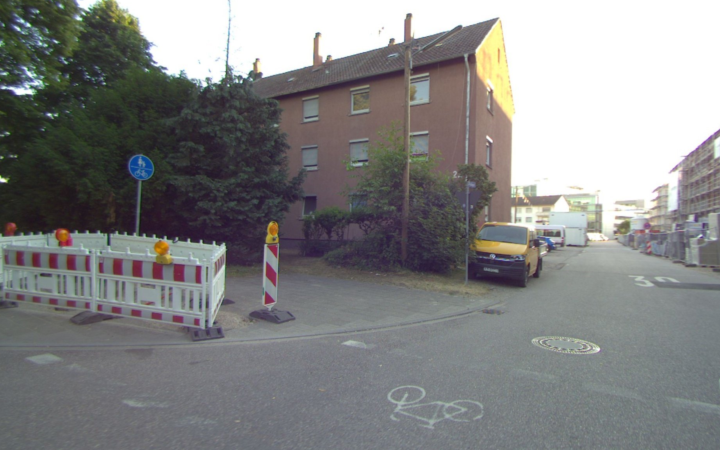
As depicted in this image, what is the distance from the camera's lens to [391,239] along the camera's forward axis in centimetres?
1382

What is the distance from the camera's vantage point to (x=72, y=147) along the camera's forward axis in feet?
35.1

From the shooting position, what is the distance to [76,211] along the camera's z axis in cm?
1283

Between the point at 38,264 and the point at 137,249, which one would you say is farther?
the point at 137,249

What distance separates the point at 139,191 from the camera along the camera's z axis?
1135 cm

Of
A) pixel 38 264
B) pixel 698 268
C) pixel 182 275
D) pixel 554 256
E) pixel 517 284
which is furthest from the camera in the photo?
pixel 554 256

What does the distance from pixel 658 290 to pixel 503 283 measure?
453 centimetres

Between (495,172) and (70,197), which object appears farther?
(495,172)

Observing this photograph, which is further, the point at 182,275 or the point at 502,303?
the point at 502,303

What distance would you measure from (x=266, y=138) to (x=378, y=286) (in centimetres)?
624

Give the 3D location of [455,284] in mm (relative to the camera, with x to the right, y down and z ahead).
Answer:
(2913, 1744, 11649)

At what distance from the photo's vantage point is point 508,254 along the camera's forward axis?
11655mm

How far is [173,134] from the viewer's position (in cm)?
1444

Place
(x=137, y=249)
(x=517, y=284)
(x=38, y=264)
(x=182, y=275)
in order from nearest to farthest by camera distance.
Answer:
(x=182, y=275) < (x=38, y=264) < (x=137, y=249) < (x=517, y=284)

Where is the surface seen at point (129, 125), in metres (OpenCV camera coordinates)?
(-7.67, -3.18, 12.97)

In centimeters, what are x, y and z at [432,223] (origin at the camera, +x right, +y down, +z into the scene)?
(242, -5, 1269)

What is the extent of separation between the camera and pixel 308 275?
1235cm

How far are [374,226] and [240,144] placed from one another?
641 cm

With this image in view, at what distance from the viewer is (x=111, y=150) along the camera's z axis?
39.6 ft

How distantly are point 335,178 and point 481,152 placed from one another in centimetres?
783

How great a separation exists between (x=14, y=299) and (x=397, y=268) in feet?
30.4

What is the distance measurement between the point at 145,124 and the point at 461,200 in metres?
10.2

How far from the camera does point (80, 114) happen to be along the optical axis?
1234 centimetres
